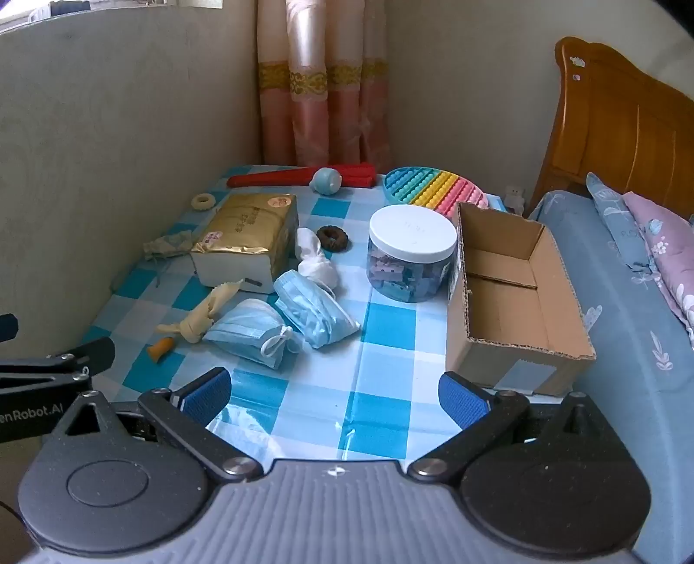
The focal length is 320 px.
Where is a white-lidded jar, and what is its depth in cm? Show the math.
Position in the image: (413, 241)
Opposite edges: (368, 250), (450, 256)
Apparent size = sqrt((450 - 368)^2 + (256 - 250)^2) = 82 px
Real size ≈ 8.7 cm
Distance = focal length * real size / apparent size = 320 * 8.7 / 82 = 34.0 cm
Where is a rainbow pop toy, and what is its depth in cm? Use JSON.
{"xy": [425, 187], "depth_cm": 53.8}
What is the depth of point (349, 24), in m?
0.502
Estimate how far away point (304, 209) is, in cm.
48.8
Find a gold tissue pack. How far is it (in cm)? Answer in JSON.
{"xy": [247, 241], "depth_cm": 32.5}
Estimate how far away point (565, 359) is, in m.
0.217
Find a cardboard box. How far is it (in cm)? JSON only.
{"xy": [516, 333], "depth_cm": 31.6}
